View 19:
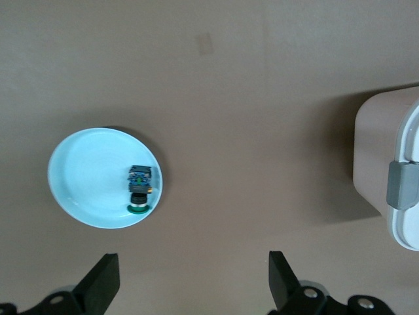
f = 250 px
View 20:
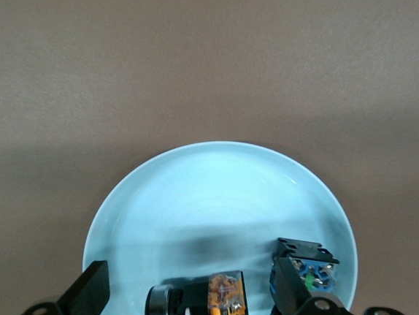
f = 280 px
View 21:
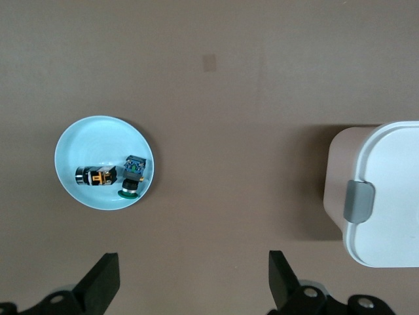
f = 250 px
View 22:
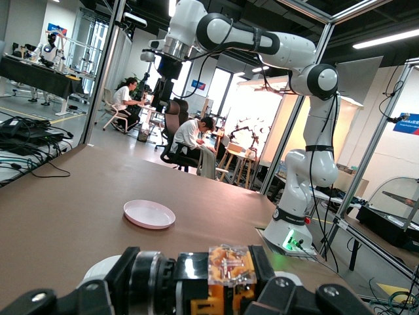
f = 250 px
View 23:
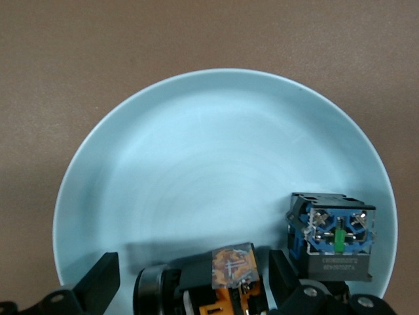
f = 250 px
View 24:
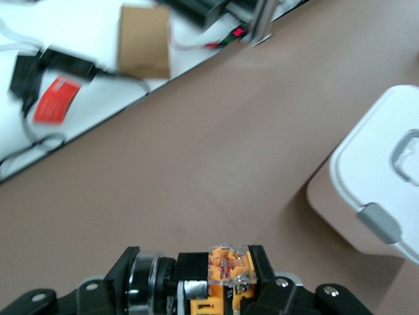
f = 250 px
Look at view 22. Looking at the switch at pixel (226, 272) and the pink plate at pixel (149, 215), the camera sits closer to the switch.
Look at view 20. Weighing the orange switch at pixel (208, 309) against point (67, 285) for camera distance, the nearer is the orange switch at pixel (208, 309).
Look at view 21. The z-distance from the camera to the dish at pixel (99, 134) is forty-eight centimetres.
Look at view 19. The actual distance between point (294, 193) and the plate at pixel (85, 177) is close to thirty-eight centimetres.
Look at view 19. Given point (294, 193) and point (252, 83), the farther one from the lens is point (294, 193).
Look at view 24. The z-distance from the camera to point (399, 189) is forty-one centimetres.
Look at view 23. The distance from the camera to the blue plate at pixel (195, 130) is fourteen centimetres.
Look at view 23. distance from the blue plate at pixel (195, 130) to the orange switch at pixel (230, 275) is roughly eight centimetres
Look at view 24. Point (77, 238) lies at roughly forty-five centimetres from the camera.
